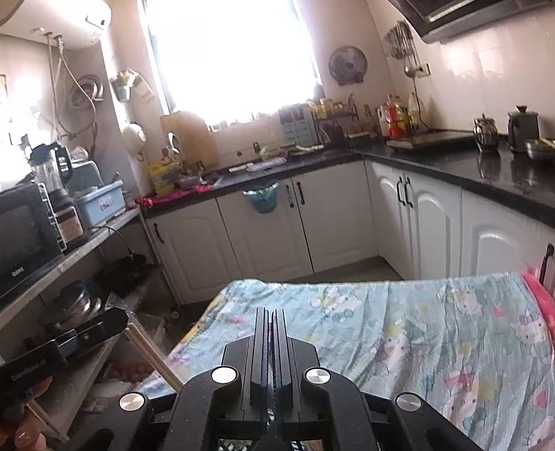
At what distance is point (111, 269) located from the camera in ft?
4.696

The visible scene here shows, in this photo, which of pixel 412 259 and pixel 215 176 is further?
pixel 215 176

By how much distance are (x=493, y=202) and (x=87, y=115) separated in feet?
6.620

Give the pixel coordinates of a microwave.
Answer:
[5,242]

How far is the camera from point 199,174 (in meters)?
1.802

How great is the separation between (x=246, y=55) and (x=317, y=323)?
1961 millimetres

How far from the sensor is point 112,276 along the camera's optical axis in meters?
1.373

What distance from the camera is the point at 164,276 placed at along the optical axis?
5.197 ft

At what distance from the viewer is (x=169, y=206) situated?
152.1cm

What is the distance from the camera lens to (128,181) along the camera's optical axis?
5.602 ft

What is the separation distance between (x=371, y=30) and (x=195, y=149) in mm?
1586

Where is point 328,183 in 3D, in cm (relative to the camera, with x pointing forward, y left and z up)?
(154.4, -27.0, 22.3)

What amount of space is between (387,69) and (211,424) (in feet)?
7.491

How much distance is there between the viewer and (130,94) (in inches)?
69.32

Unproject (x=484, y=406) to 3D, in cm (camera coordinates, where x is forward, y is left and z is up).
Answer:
(26.6, -28.6, -23.8)

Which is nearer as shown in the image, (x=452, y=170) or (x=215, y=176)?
(x=452, y=170)

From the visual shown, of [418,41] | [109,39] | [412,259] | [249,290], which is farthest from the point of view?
[109,39]

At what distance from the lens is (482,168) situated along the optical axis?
0.698 m
